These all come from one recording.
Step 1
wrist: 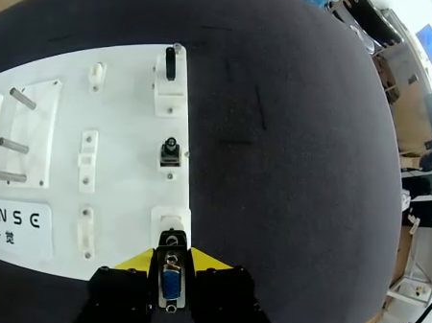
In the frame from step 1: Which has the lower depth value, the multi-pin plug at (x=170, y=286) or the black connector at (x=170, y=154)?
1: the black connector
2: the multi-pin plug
2
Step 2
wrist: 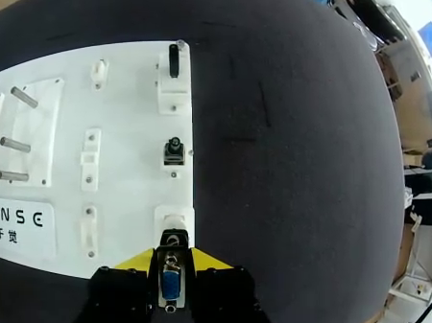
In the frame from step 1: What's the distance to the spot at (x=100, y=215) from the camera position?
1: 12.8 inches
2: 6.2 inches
2
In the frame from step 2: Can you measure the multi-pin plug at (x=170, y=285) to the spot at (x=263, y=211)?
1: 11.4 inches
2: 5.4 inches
2
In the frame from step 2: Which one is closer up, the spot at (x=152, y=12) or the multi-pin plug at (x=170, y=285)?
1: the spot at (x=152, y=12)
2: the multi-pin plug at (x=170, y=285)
2
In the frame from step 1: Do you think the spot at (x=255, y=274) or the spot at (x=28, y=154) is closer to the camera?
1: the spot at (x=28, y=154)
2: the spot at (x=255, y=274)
1
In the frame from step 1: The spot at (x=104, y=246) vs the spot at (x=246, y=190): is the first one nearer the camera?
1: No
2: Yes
2
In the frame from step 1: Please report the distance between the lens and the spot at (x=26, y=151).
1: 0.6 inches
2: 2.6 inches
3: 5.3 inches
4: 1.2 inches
3
